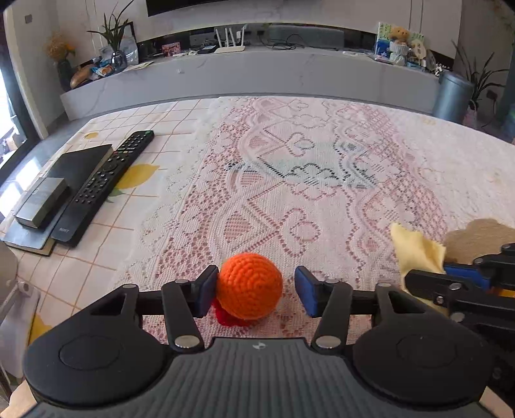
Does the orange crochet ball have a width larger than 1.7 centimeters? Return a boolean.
true
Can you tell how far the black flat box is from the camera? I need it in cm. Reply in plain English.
The black flat box is at a depth of 29 centimeters.
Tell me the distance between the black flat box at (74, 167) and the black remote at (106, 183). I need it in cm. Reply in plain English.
The black flat box and the black remote are 12 centimeters apart.
